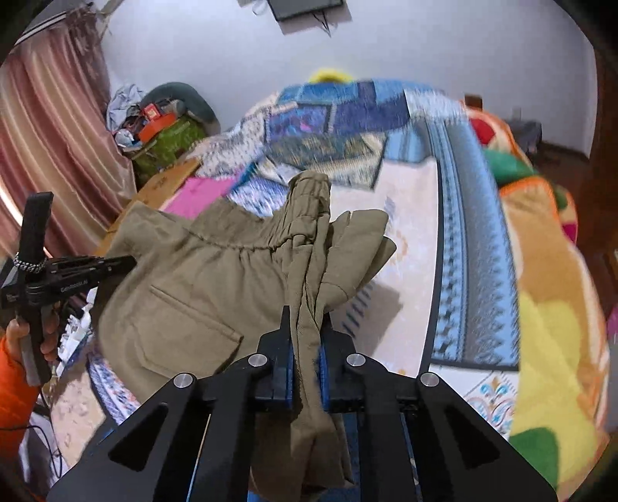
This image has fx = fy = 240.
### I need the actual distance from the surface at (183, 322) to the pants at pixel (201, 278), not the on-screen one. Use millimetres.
39 mm

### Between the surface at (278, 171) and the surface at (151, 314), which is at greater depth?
The surface at (278, 171)

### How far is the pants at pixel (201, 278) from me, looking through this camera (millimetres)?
180 mm

